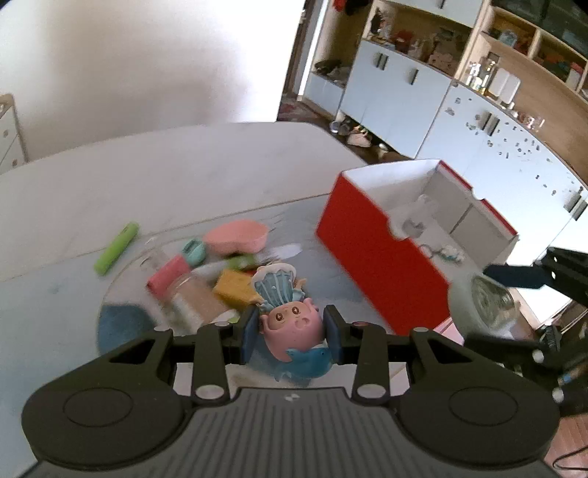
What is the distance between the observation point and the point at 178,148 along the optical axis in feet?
1.562

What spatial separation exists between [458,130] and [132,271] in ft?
6.700

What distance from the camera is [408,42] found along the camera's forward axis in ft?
5.878

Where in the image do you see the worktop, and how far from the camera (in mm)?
(183, 177), 422 mm

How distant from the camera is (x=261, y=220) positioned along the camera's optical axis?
1.283 ft

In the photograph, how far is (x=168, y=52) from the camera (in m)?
0.824

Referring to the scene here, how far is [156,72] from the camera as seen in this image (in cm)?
86.1

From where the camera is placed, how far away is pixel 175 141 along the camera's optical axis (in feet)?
1.619

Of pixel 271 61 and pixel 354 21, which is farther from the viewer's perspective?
pixel 354 21

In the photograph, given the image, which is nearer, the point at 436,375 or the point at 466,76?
the point at 436,375

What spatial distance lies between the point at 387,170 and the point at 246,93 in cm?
104.5

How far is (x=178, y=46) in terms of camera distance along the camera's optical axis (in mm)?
825

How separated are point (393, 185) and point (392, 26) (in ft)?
8.328

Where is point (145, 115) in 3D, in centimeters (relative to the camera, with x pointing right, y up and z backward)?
(-62.0, 56.3, -98.0)

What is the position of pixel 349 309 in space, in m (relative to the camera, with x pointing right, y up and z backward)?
(0.075, -0.078, -0.323)

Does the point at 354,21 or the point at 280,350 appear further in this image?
the point at 354,21

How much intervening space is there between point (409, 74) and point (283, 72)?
1218mm

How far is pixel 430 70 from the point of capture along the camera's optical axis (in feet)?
5.022
